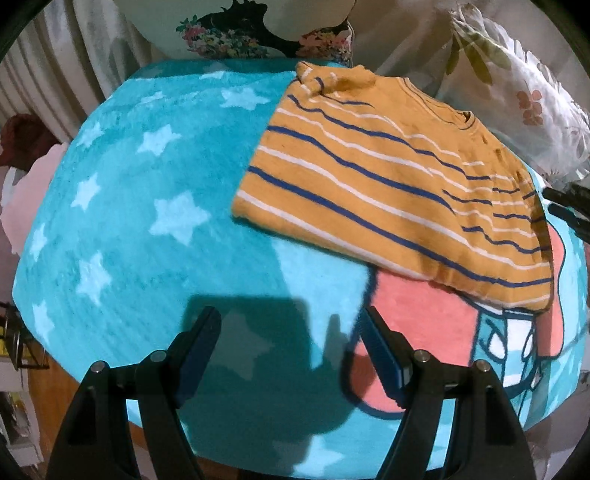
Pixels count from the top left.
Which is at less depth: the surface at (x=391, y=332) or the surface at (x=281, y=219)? surface at (x=391, y=332)
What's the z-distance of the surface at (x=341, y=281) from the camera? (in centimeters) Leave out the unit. 17
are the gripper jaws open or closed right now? The jaws are open, with a wide gap between them.
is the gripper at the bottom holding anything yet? No, nothing is held between its jaws.
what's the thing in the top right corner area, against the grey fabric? a white pillow with a leaf and flower print
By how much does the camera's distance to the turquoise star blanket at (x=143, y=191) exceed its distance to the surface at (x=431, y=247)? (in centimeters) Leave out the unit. 4
